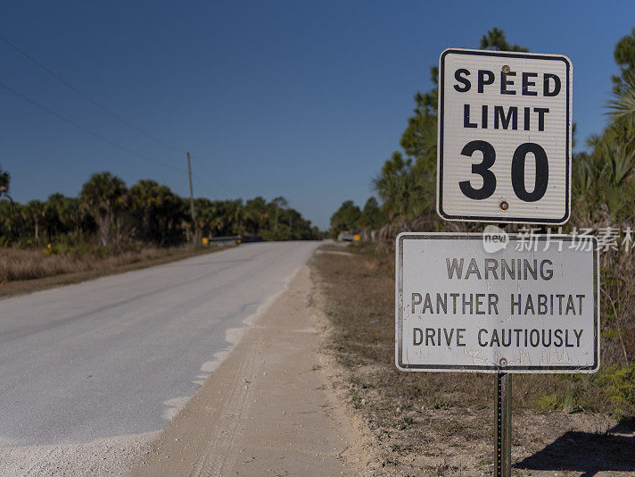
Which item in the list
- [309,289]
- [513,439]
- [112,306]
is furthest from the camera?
[309,289]

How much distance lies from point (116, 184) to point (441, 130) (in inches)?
1395

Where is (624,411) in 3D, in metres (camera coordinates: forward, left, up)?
(4.46, -2.55, -1.43)

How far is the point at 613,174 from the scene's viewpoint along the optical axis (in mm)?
7531

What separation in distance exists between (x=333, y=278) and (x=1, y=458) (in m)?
14.3

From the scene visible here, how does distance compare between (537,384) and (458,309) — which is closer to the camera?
(458,309)

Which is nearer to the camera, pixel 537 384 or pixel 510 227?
pixel 537 384

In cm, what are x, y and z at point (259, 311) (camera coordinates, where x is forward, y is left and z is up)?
(1120, 119, -150)

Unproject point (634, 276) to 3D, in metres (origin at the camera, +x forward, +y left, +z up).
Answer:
(6.62, -3.90, -0.47)

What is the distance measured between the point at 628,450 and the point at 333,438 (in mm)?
2110

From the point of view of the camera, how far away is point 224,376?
6235 mm

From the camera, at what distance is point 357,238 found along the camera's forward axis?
149 feet

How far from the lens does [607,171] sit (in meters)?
7.56

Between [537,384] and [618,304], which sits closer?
[537,384]

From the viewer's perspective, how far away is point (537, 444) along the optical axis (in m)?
3.88

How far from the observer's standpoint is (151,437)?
4.37m

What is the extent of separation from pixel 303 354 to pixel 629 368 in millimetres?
3920

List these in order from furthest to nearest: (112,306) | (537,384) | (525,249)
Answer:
(112,306), (537,384), (525,249)

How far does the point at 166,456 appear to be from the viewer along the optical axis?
3.98 meters

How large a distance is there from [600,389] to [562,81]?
11.0ft

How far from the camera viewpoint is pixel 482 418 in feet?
14.7

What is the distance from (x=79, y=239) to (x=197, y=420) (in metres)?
30.9

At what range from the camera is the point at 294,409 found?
5.05 metres
